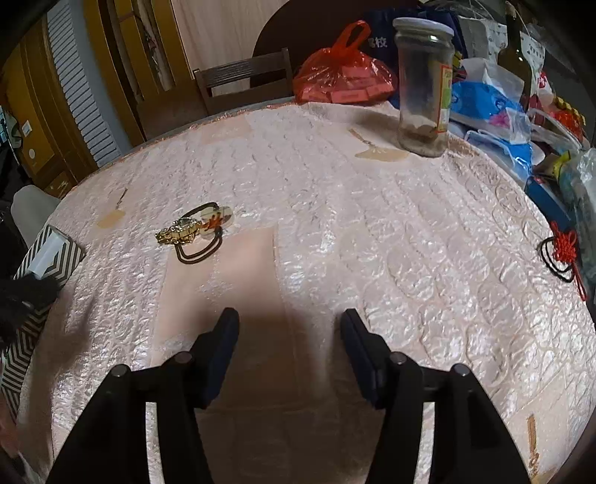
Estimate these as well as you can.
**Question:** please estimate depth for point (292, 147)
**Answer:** Point (292, 147) sits about 28.1 centimeters away.

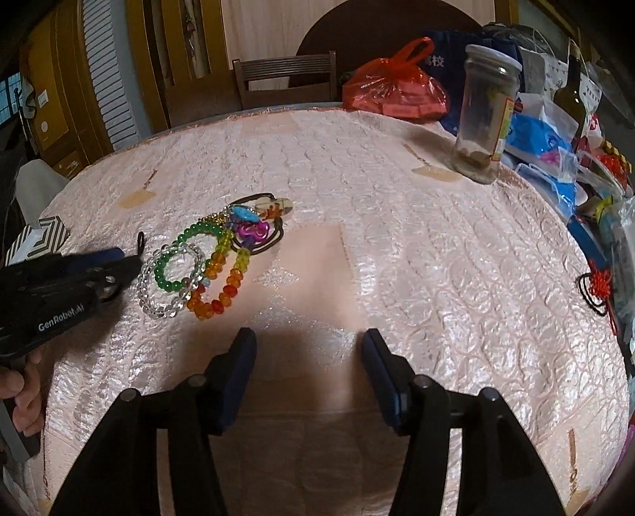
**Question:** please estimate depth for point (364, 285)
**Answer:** Point (364, 285) sits about 14.9 centimeters away.

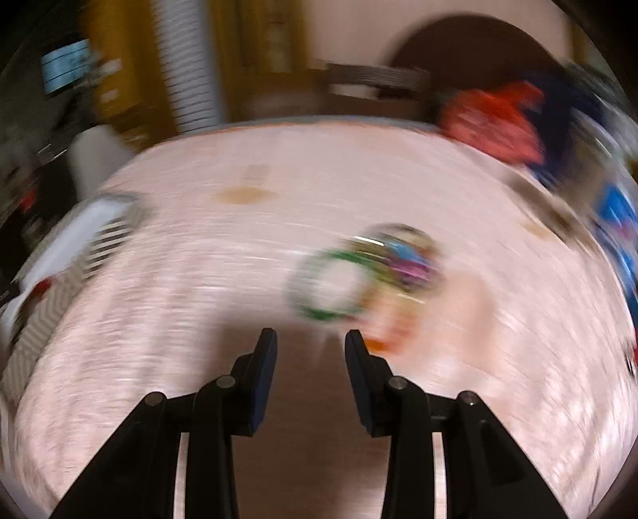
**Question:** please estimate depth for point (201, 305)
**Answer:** Point (201, 305) sits about 17.6 centimeters away.

